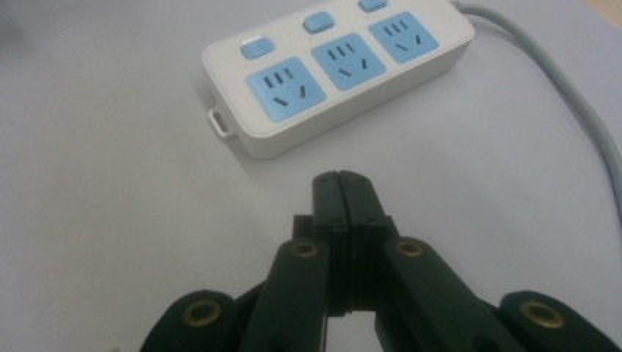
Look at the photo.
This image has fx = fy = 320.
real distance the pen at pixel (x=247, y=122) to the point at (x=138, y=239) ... not in view
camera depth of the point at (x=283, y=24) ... 19.4 centimeters
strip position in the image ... (x=338, y=72)
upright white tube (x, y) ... not in frame
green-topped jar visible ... N
